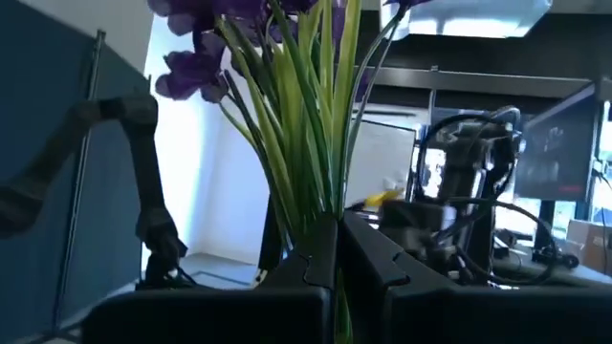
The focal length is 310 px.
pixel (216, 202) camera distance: 344 centimeters
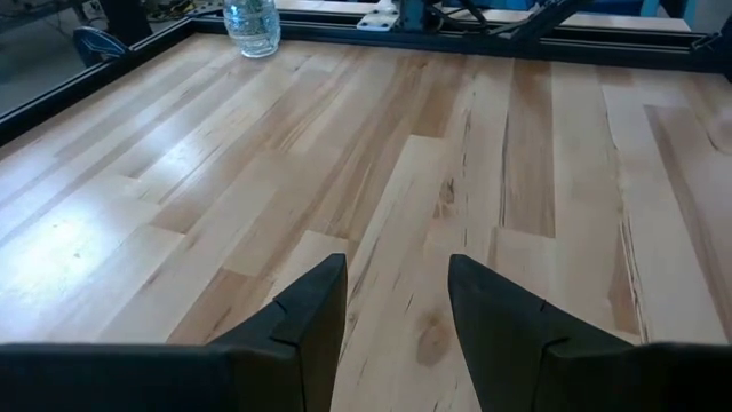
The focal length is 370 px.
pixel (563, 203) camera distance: 28 centimeters
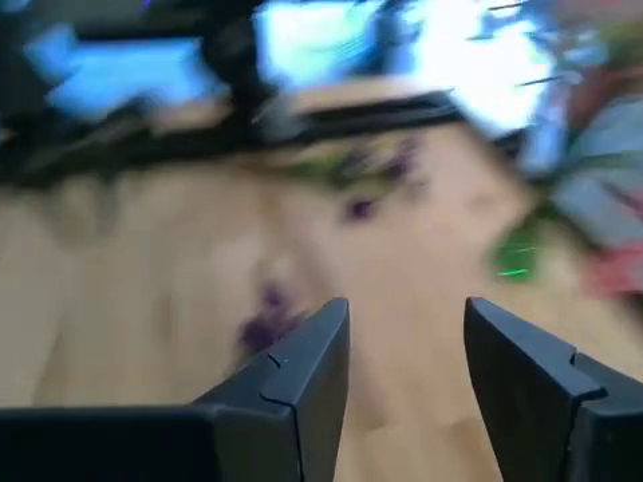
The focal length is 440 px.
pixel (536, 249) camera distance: 55 centimeters
